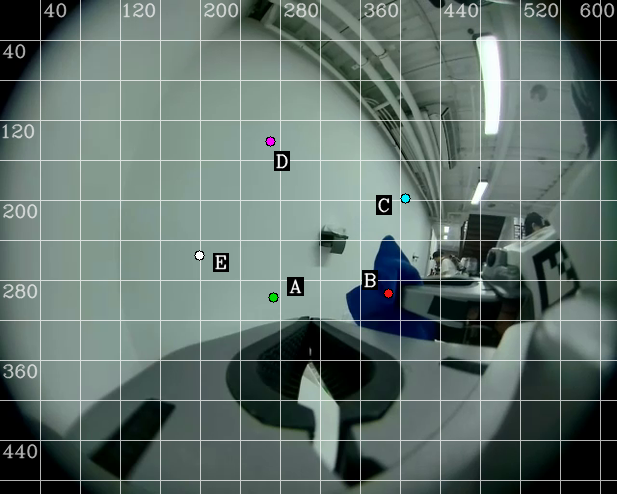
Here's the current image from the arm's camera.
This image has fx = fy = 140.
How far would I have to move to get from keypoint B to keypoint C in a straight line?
257.0 centimetres.

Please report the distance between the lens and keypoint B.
12.9 centimetres.

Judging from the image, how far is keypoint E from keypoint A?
45.2 centimetres.

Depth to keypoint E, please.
54.6 centimetres.

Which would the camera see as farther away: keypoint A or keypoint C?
Keypoint C.

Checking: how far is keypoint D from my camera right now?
67.1 centimetres.

